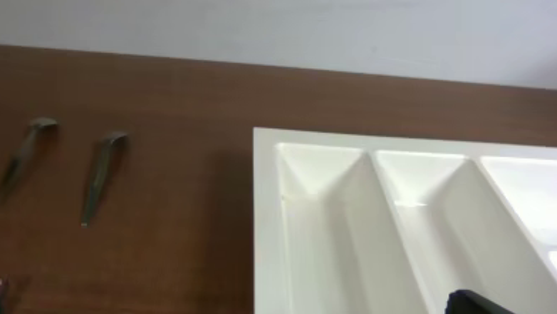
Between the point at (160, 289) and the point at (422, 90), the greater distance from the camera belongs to the point at (422, 90).
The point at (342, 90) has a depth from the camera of 58 centimetres.
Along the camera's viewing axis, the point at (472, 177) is 36 centimetres out.
